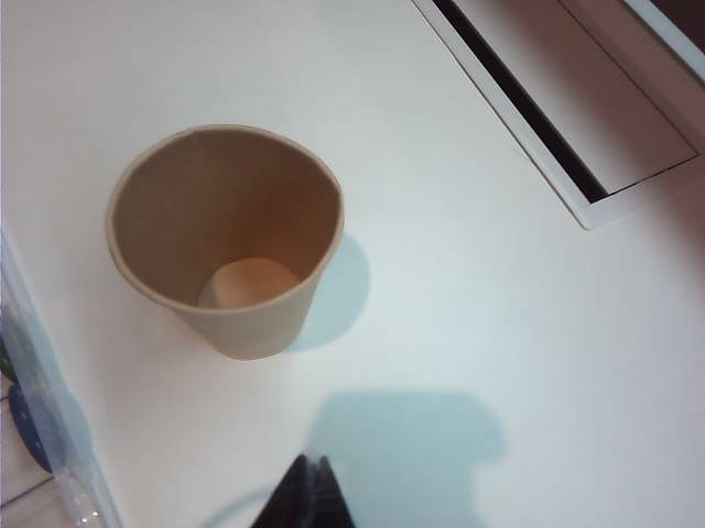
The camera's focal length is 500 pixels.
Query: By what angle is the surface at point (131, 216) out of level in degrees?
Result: 80
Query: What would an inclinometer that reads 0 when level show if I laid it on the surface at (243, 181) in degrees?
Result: 84
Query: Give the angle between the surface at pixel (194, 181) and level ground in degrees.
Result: 82
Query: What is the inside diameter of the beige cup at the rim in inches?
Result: 2.7
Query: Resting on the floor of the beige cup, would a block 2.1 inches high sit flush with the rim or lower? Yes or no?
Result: yes
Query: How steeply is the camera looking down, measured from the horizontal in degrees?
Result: 64
